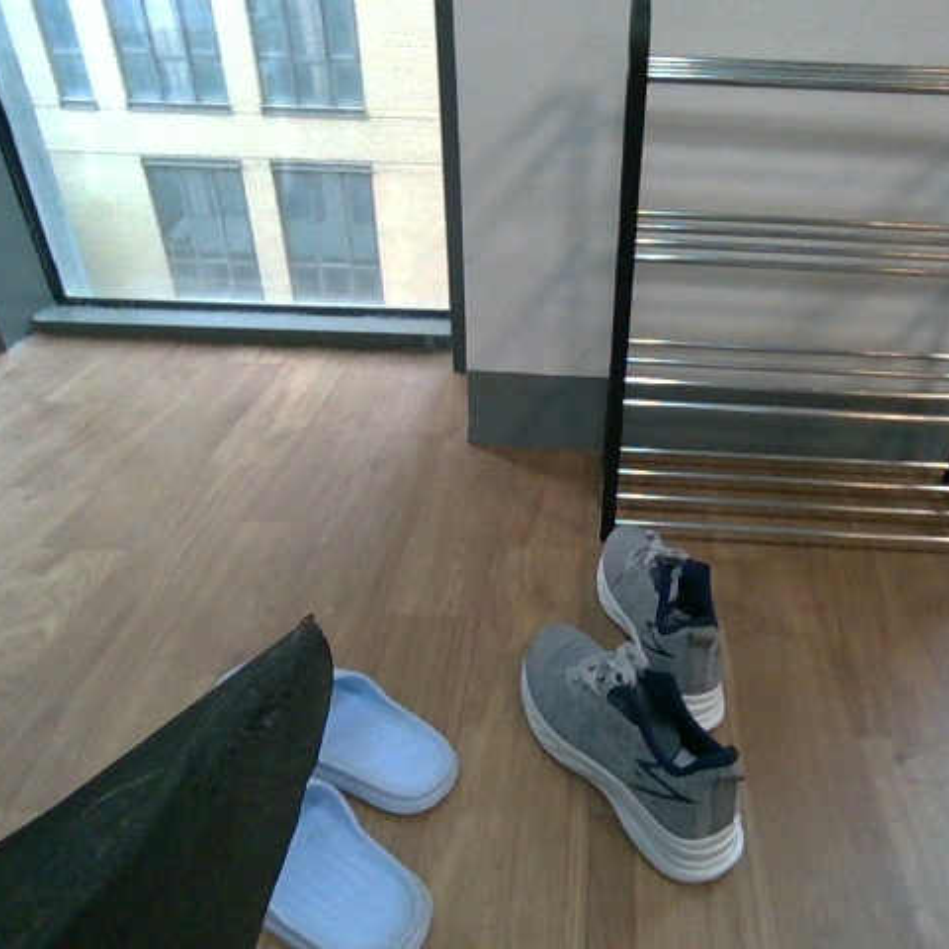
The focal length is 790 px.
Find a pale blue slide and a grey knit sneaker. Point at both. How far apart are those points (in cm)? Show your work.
Pale blue slide: at (345, 894), depth: about 57.4 cm
Grey knit sneaker: at (607, 716), depth: about 64.4 cm
Gap across the image: about 22.5 cm
Depth gap = 64.4 - 57.4 = 7.0 cm
Straight-line distance = sqrt(gap across the image^2 + depth gap^2) = sqrt(22.5^2 + 7.0^2) = 23.6 cm
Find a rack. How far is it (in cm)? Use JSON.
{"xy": [783, 495], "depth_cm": 105.6}
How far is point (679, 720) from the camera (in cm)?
61.9
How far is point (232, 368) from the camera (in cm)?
144.8
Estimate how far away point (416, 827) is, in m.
0.654
